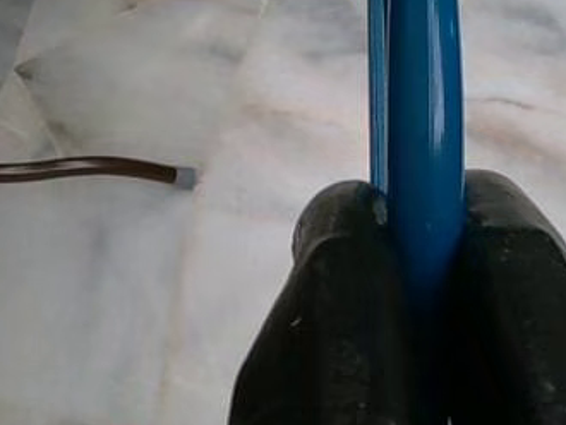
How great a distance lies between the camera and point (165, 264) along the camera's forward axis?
0.795m

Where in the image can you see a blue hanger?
[422,57]

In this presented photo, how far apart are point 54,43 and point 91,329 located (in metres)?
0.420

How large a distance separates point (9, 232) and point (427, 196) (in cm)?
84.0

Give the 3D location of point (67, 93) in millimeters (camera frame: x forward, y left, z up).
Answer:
(919, 282, 156)

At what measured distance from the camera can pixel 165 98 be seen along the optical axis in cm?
89.7

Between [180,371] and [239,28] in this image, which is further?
[239,28]

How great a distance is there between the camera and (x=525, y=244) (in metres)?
0.071

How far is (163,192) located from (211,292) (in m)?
0.143

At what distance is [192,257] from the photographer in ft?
2.605

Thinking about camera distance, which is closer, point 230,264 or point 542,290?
point 542,290

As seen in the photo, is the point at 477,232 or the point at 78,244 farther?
the point at 78,244

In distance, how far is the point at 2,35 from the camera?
38.63 inches

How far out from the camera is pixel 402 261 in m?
0.076

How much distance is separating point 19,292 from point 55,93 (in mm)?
272

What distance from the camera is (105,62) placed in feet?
3.070

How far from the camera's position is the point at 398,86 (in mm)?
83

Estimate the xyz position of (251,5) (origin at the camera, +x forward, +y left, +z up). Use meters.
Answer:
(0.954, 0.043, 0.283)
